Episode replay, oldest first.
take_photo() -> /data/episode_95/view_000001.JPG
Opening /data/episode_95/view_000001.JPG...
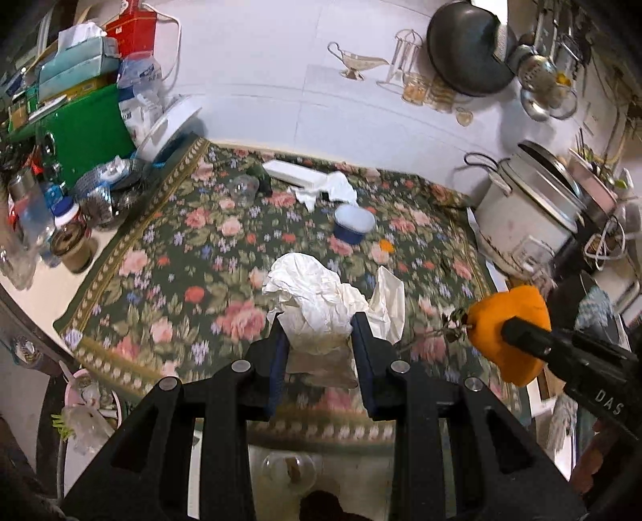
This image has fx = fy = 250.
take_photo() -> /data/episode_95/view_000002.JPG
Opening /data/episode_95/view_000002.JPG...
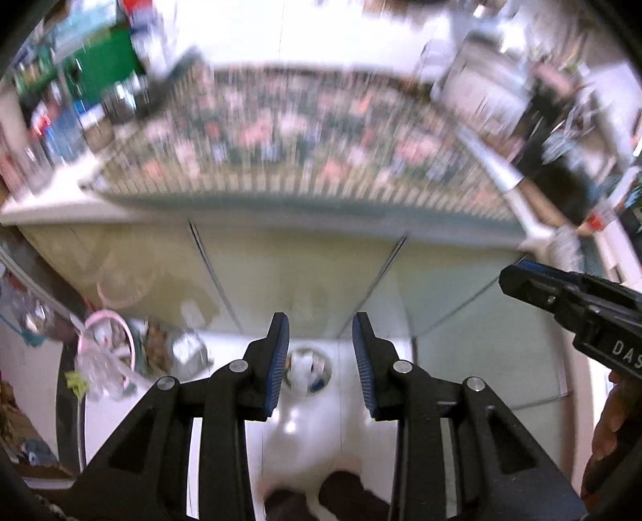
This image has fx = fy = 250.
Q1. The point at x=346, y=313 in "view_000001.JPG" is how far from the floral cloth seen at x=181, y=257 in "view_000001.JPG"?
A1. About 314 mm.

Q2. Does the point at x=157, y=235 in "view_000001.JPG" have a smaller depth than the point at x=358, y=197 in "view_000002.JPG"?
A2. No.

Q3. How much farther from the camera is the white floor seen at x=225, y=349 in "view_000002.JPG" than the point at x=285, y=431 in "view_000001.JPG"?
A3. 660 mm.

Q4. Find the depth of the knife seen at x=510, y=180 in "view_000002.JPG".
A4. About 387 mm.

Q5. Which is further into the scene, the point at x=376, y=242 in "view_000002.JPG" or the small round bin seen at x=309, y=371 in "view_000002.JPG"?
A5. The small round bin seen at x=309, y=371 in "view_000002.JPG".

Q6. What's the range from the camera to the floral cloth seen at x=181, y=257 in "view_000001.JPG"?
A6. About 336 mm.

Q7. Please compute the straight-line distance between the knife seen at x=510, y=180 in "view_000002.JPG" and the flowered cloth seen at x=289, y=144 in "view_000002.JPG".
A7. About 445 mm.

